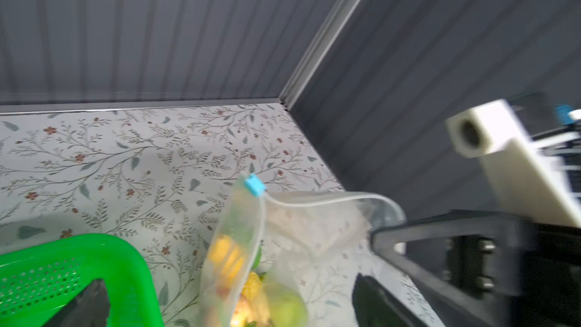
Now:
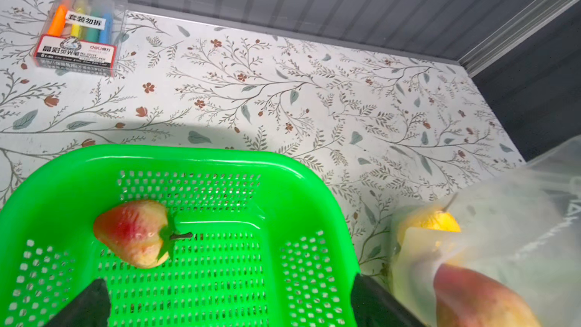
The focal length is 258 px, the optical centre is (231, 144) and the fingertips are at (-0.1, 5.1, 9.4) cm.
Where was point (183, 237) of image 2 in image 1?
out of view
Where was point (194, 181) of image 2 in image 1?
[5, 285]
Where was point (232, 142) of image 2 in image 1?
[70, 224]
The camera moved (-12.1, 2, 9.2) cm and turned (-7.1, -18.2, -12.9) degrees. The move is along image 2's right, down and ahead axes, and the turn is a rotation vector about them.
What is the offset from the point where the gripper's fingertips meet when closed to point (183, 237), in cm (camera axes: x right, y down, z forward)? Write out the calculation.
Match in image 1: out of view, so can't triangulate
Estimated depth ≈ 25.0 cm
Right of the camera ≈ -4.6 cm
Down from the camera ≈ 8.4 cm
Offset = (right, down, depth) − fingertips = (-4.6, 8.4, 25.0) − (-0.1, 5.1, 9.4) = (-4.5, 3.3, 15.6) cm
Between the fingers? no
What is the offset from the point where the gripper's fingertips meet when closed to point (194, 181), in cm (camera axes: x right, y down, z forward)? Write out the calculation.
Match in image 1: (5, 285)
Lens distortion: small
Corrected for the turn = (5, 285) rotated by (7.1, 18.2, 12.9) degrees = (111, 191)
Parallax in x = 111 − 194 = -83 px
Pixels from centre = 111 − 231 = -120 px
Depth = (focal length × move right − pixels from centre × move ahead) / parallax = (258 × (-12.1) − (-120) × 9.2) / (-83) = (-3121.8 − (-1104)) / (-83) = -2017.8 / (-83) = 24.3 cm
Right of the camera ≈ -3.5 cm
Down from the camera ≈ 3.3 cm
Offset = (right, down, depth) − fingertips = (-3.5, 3.3, 24.3) − (-0.1, 5.1, 9.4) = (-3.4, -1.8, 14.9) cm
Between the fingers? no
